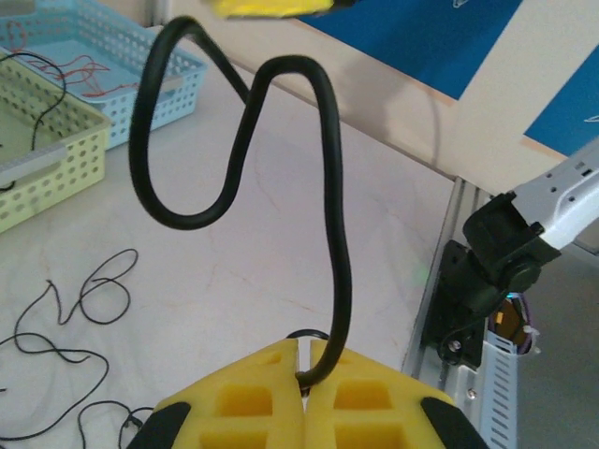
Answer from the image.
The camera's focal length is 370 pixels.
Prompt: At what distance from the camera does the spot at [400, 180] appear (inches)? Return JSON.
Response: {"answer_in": 25.4}

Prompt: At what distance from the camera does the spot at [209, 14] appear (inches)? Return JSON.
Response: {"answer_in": 30.0}

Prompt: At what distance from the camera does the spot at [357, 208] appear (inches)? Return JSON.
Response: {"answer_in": 21.8}

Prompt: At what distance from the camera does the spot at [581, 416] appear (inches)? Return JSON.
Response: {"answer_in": 16.4}

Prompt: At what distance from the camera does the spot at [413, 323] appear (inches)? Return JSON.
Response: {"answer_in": 17.0}

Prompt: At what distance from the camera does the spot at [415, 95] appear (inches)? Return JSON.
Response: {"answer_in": 26.5}

